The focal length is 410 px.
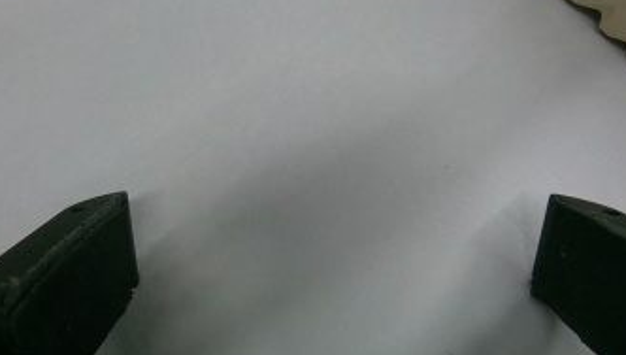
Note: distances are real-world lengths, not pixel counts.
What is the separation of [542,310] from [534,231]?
0.03 m

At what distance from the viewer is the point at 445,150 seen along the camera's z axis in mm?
129

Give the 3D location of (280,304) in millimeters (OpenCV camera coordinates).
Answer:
(-9, 33, 107)

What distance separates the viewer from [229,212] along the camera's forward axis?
0.12 m

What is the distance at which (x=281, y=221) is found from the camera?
11.6 centimetres

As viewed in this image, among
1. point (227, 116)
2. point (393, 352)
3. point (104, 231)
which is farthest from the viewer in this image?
point (227, 116)

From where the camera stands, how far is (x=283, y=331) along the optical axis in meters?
0.10

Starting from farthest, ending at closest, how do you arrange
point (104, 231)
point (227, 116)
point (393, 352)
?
point (227, 116) → point (393, 352) → point (104, 231)

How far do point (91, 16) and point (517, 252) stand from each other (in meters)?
0.16

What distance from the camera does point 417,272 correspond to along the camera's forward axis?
0.11m

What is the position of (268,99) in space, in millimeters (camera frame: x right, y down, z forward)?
(-15, -26, 133)

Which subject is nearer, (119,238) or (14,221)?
(119,238)

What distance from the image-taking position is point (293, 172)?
12.3cm

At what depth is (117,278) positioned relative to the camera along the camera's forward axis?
3.18 inches

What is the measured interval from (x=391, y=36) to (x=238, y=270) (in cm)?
9.7

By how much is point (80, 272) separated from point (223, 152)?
63mm

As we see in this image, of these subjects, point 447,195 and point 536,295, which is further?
point 447,195

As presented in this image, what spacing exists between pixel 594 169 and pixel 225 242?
4.53 inches

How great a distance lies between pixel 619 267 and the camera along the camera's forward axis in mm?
75

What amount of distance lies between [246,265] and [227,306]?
0.01m

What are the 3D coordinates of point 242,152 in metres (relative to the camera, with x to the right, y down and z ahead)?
(-0.022, -0.008, 0.125)

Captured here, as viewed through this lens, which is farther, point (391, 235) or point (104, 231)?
point (391, 235)

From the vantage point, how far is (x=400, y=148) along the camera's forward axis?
0.13m
